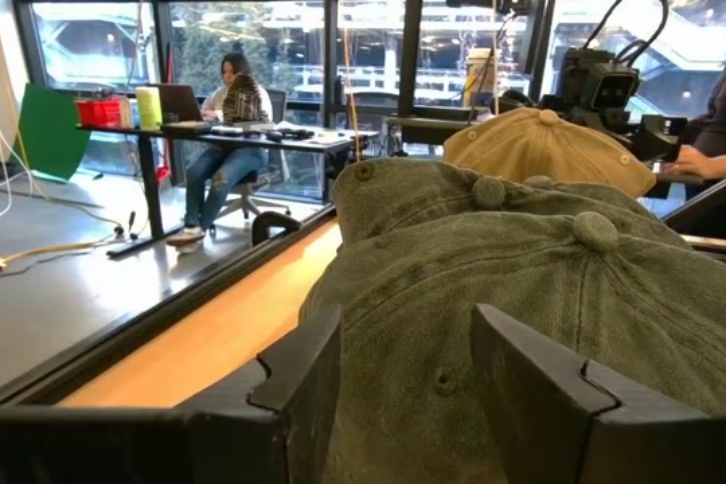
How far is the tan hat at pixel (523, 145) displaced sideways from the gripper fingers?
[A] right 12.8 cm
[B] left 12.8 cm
A
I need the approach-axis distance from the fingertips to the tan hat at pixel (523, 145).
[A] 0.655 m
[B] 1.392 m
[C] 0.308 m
C
